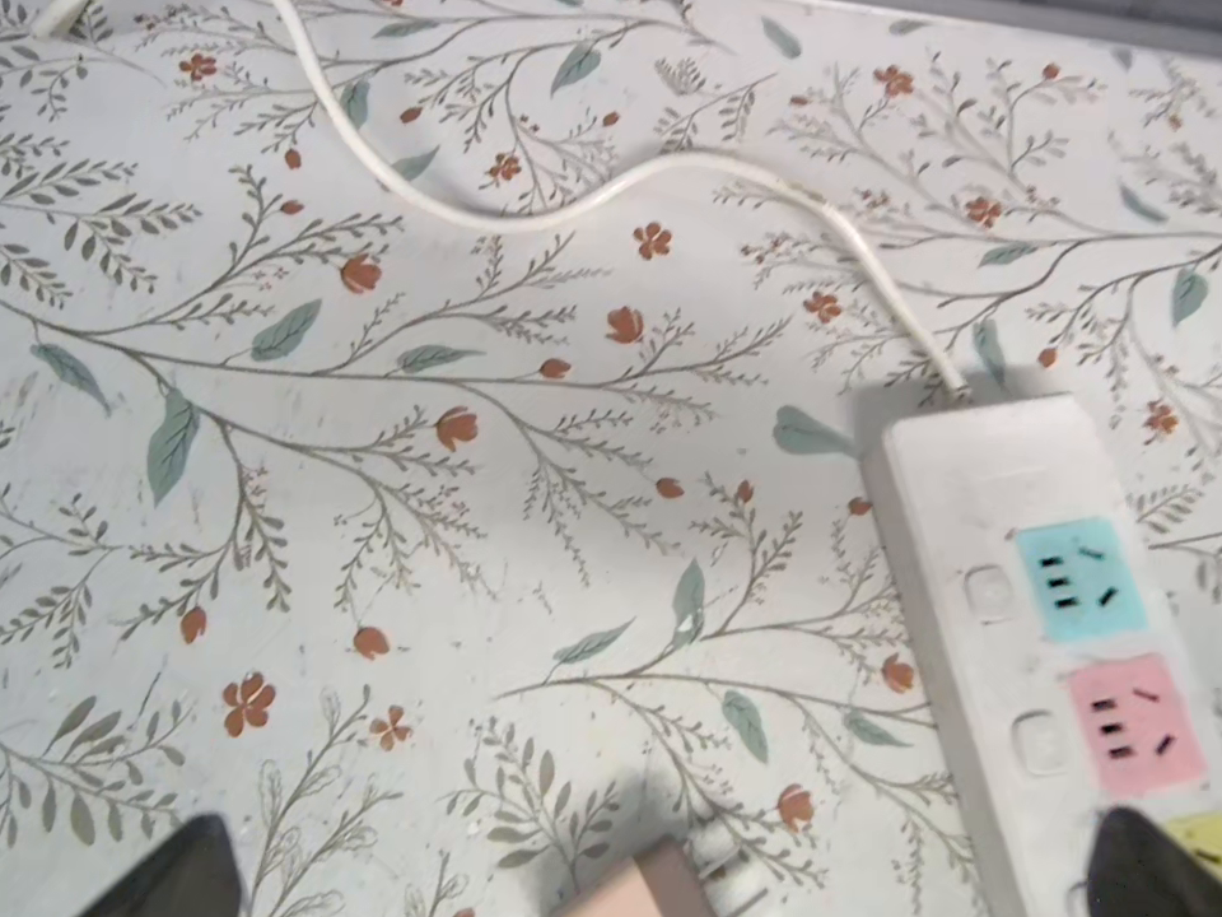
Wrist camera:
To set a sponge in the same half of the image as the white power strip, should the robot put it in the right or left half? Answer: right
Which side of centre would the white power strip appear on in a copy of this photo wrongly mirrored left-to-right once, right or left? Answer: left
